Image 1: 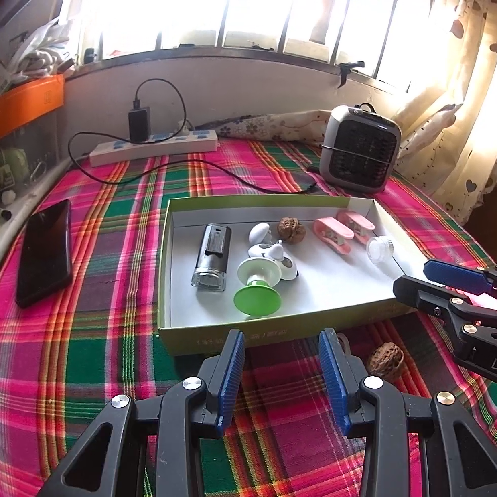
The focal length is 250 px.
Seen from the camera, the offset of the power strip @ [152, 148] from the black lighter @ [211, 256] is 7.0 inches left, 8.4 inches up and 6.9 inches forward.
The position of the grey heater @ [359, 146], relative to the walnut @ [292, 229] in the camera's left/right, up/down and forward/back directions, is 4.2 inches right, 5.9 inches up and 3.6 inches forward.
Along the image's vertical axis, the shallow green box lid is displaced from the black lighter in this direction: down.
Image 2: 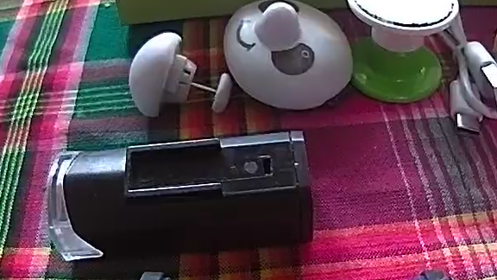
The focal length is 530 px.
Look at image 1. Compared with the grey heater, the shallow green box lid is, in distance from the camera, closer.
